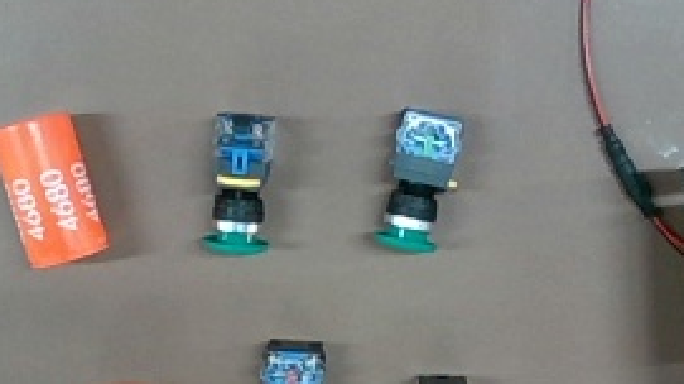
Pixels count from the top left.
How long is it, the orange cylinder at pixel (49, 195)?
approx. 8.1 cm
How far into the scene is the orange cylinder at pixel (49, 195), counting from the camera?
approx. 54.1 cm
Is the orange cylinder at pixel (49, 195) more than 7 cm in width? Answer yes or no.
no
